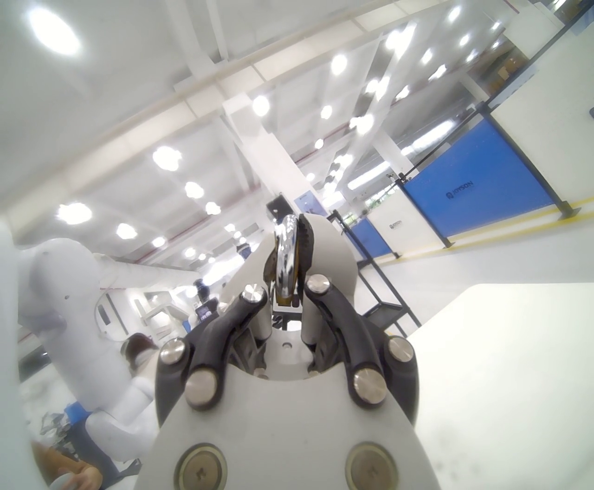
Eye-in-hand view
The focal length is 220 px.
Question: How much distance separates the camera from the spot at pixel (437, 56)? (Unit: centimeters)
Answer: That's 466.6 cm.

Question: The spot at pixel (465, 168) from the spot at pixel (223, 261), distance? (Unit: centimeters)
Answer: It comes to 621.0 cm.

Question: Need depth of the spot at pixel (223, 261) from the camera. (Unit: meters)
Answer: About 6.839 m from the camera.

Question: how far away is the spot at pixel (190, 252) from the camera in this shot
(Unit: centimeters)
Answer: Around 668.2 cm.

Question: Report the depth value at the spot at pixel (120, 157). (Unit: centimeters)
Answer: Looks like 302.1 cm.

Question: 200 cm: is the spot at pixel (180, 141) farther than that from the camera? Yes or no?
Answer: yes

